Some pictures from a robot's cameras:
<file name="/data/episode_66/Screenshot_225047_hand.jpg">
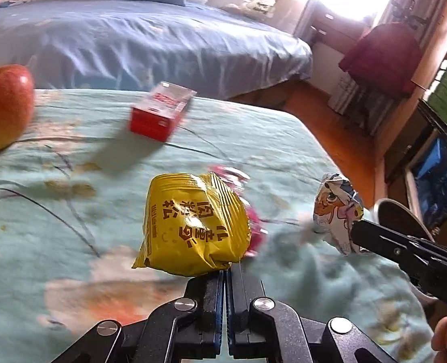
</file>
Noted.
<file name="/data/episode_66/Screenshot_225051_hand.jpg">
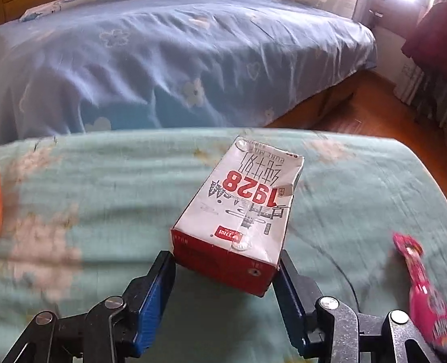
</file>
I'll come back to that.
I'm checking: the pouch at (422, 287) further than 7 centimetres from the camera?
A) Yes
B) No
A)

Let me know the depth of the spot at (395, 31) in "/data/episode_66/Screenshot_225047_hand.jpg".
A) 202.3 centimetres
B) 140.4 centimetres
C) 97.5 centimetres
B)

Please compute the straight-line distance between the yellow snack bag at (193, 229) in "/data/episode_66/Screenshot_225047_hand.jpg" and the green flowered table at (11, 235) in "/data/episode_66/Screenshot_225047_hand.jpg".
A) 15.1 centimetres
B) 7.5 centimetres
A)

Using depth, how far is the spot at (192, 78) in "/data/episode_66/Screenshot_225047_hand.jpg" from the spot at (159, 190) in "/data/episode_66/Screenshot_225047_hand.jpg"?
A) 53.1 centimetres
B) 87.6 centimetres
A)

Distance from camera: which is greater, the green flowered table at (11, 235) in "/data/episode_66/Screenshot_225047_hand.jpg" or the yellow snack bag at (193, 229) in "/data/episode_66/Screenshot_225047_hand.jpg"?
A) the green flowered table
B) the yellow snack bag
A)

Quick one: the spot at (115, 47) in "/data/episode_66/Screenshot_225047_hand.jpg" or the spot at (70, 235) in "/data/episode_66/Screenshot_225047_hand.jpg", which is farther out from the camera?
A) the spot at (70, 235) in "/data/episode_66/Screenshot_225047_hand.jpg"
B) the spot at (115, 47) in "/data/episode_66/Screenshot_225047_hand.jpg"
B)

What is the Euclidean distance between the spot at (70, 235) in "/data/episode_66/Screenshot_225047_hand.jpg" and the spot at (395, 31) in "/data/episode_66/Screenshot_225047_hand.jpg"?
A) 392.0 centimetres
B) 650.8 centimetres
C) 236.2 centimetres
C)

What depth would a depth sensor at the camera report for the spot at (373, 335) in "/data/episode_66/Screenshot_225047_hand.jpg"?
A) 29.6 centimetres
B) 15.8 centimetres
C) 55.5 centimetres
B)

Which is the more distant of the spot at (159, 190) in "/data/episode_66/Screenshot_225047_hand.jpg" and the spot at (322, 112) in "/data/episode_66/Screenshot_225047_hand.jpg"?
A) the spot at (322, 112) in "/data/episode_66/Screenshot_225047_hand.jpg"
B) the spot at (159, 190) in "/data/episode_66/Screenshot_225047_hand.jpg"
A)

